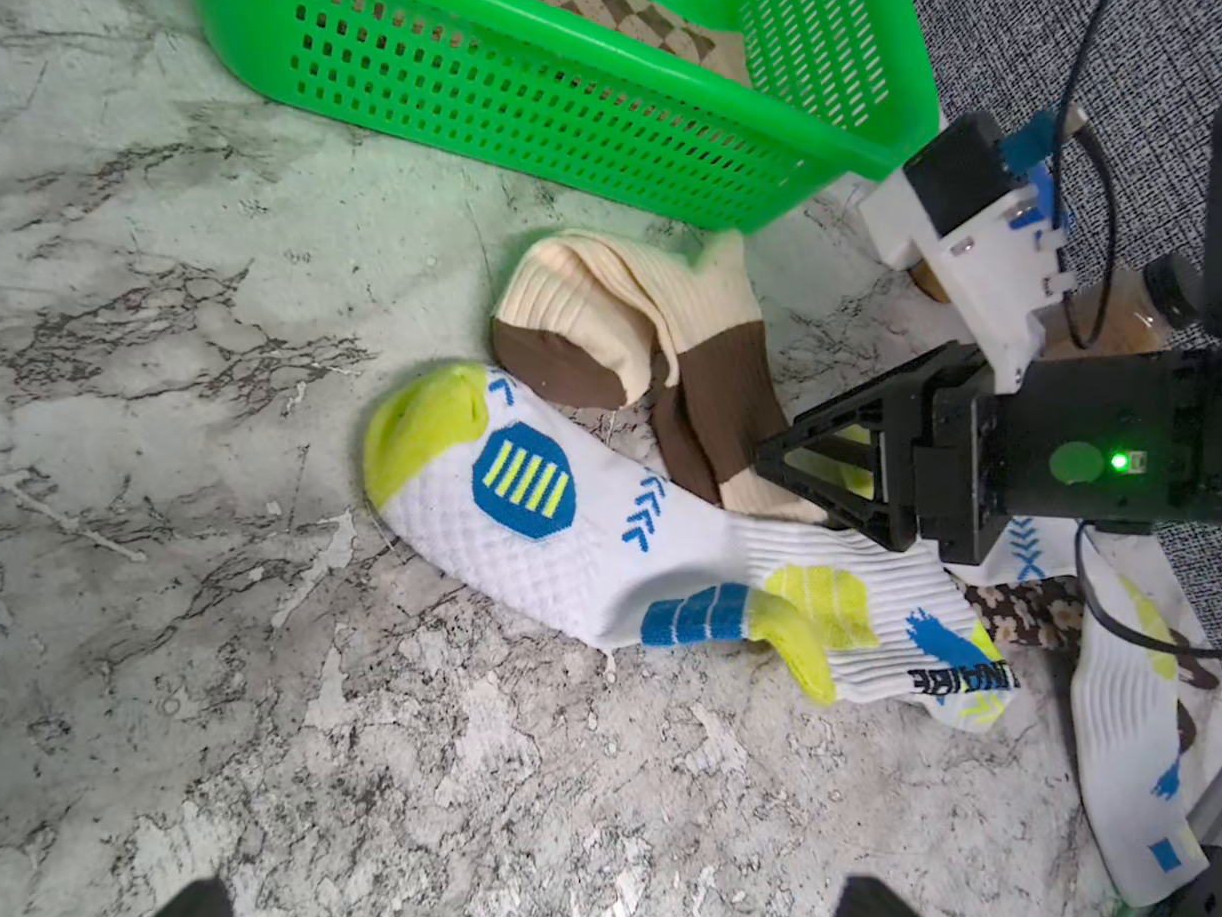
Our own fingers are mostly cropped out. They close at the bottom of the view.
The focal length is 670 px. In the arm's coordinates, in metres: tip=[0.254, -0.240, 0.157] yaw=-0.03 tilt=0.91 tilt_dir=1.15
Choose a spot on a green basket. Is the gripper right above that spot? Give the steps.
Green basket: at (351, 25)
Where the gripper would land: (329, 843)
Offset right in the image: about -0.027 m, after correcting for the viewing angle (in raw pixels, the point is right of the landing spot)
Offset up in the image: about 0.259 m
Image right, in the arm's axes = (cos(yaw), sin(yaw)) = (cos(-0.03), sin(-0.03)) = (1.000, -0.030)
Image up, in the arm's axes = (-sin(yaw), cos(yaw)) = (0.030, 1.000)
Move = offset right * image right + offset up * image up = -0.027 * (1.000, -0.030) + 0.259 * (0.030, 1.000) = (-0.019, 0.260) m
Target = tip + move = (0.254, -0.240) + (-0.019, 0.260) = (0.235, 0.020) m
Distance to move = sqrt((-0.019)^2 + 0.260^2) = 0.261 m
Lined up (within 0.02 m)? 0.261 >= 0.02, so no
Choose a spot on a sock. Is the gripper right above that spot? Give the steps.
Sock: at (577, 537)
Where the gripper would land: (329, 843)
Offset right in the image: about 0.088 m
Offset up in the image: about 0.107 m
Image right, in the arm's axes = (cos(yaw), sin(yaw)) = (cos(-0.03), sin(-0.03)) = (1.000, -0.030)
Image up, in the arm's axes = (-sin(yaw), cos(yaw)) = (0.030, 1.000)
Move = offset right * image right + offset up * image up = 0.088 * (1.000, -0.030) + 0.107 * (0.030, 1.000) = (0.091, 0.104) m
Target = tip + move = (0.254, -0.240) + (0.091, 0.104) = (0.345, -0.136) m
Distance to move = sqrt(0.091^2 + 0.104^2) = 0.138 m
Lined up (within 0.02 m)? 0.138 >= 0.02, so no
